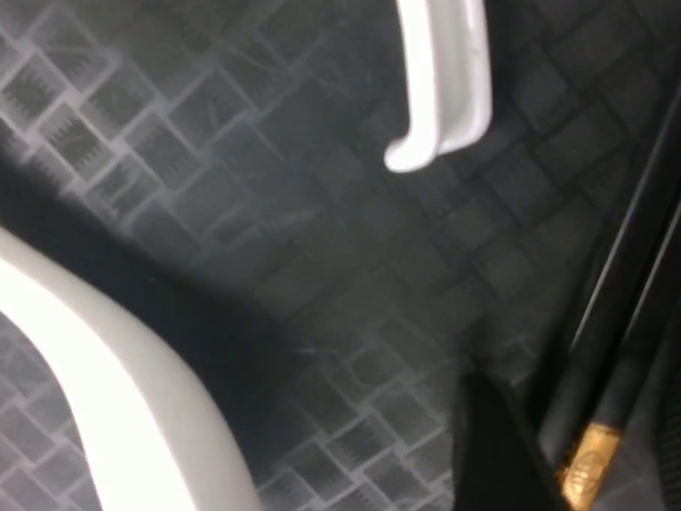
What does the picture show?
It shows a close-up of a dark woven-look surface with a smooth white curved object, a white hooked piece and dark rods, one with a gold-coloured end.
Need the farther of the spot at pixel (147, 94) and the spot at pixel (262, 477) from the camera.
spot at pixel (262, 477)
Tell me the distance from the camera to the tray floor located at (195, 168). (Unit: centimeters)
10.4
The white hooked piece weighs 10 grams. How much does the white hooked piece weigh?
The white hooked piece weighs 10 grams.
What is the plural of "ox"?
Oxen
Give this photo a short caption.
White curved items and dark rods rest on a dark, brick-patterned surface.
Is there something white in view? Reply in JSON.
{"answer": "yes"}
How far is it from the tray floor located at (195, 168) over to the spot at pixel (583, 479)? (Unit: centimeters)
8.0
